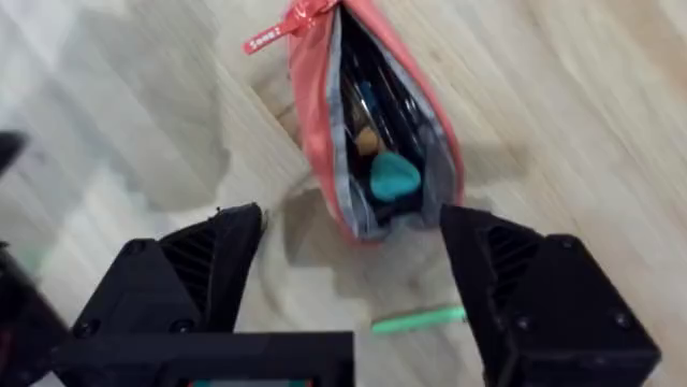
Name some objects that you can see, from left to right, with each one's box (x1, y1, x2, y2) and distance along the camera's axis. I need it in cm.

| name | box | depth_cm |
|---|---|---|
| coral pencil case | [244, 0, 464, 241] | 32.4 |
| green pen | [371, 306, 467, 335] | 35.4 |

